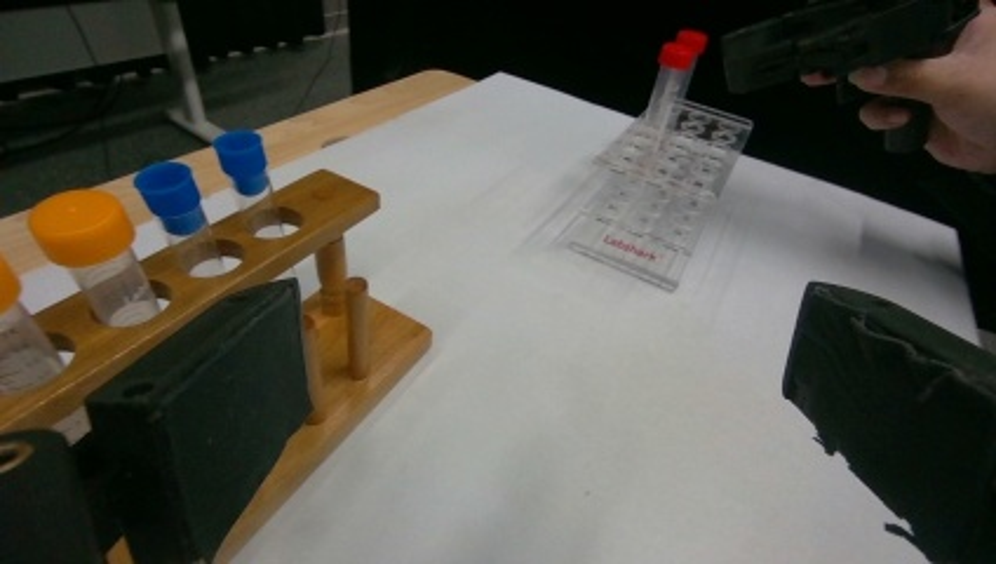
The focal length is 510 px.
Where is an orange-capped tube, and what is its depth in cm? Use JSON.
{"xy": [81, 226], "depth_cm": 13.1}
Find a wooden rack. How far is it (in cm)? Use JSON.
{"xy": [353, 334], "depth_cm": 22.0}
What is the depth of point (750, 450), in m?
0.256
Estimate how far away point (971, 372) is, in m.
0.060
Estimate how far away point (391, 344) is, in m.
0.259
